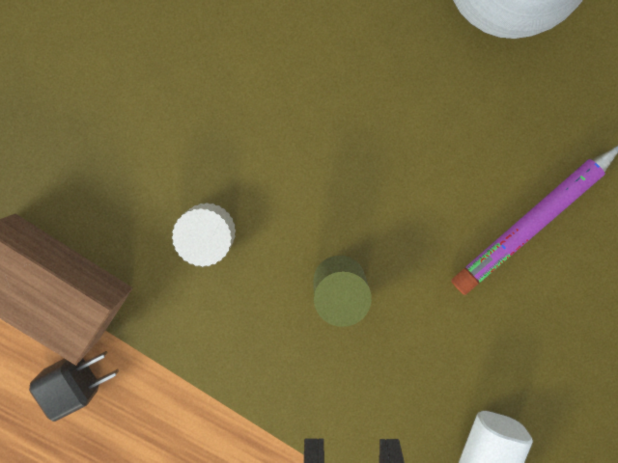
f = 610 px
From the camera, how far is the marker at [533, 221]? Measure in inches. The camera is 13.1 in from the marker at [533, 221].
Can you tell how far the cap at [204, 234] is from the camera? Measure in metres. It's roughly 0.325 m from the lens.
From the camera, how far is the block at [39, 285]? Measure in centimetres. 31.1 cm or so.
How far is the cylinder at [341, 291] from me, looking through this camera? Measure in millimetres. It's about 316 mm away.
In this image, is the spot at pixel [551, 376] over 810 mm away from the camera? No
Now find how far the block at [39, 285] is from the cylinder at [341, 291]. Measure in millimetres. Estimated: 156 mm.
